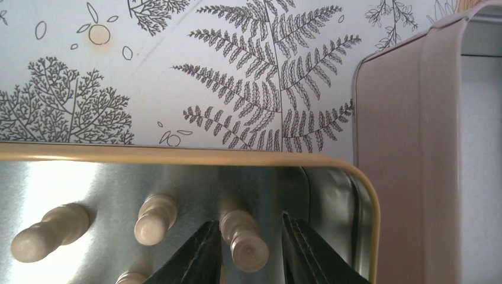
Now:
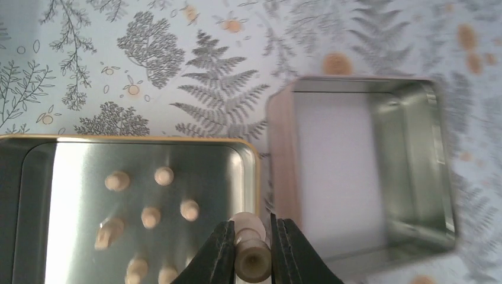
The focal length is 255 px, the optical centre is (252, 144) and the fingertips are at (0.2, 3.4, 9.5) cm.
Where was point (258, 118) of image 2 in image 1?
[337, 101]
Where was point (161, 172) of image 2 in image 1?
[146, 222]
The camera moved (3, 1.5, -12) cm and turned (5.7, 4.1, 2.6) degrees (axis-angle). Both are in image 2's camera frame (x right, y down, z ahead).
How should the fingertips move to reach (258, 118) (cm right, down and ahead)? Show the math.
Same point in image 1: (337, 101)
Lens distortion: small
Without the rotation = (337, 101) rotated by (-5.7, -4.1, -2.6) degrees = (315, 124)
Parallax in x = 315 − 258 = 57 px
Pixels from centre = 315 − 252 = 63 px
Depth = (focal length × move right − pixels from centre × move ahead) ÷ parallax = (255 × 3 − 63 × (-12)) ÷ 57 = (765 − (-756)) ÷ 57 = 1521 ÷ 57 = 26.7 cm
Right of the camera = (x − centre x) × depth ÷ focal length = (258 − 252) × 26.7 ÷ 255 = 0.6 cm
Down from the camera = (y − centre y) × depth ÷ focal length = (118 − 144) × 26.7 ÷ 255 = -2.7 cm
From the fingertips = (right, down, depth) − fingertips = (0.6, -2.7, 26.7) − (0.2, 3.4, 9.5) = (0.4, -6.1, 17.2) cm
Is that point where the fingertips would close? no
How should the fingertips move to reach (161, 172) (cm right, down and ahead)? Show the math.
Same point in image 1: (146, 222)
Lens distortion: small
Without the rotation = (146, 222) rotated by (-5.7, -4.1, -2.6) degrees = (124, 260)
Parallax in y = 260 − 172 = 88 px
Pixels from centre = 260 − 144 = 116 px
Depth = (focal length × move down − pixels from centre × move ahead) ÷ parallax = (255 × 1.5 − 116 × (-12)) ÷ 88 = (382.5 − (-1392)) ÷ 88 = 1774.5 ÷ 88 = 20.2 cm
Right of the camera = (x − centre x) × depth ÷ focal length = (161 − 252) × 20.2 ÷ 255 = -7.2 cm
Down from the camera = (y − centre y) × depth ÷ focal length = (172 − 144) × 20.2 ÷ 255 = 2.2 cm
From the fingertips = (right, down, depth) − fingertips = (-7.2, 2.2, 20.2) − (0.2, 3.4, 9.5) = (-7.4, -1.2, 10.7) cm
Is that point where the fingertips would close? no
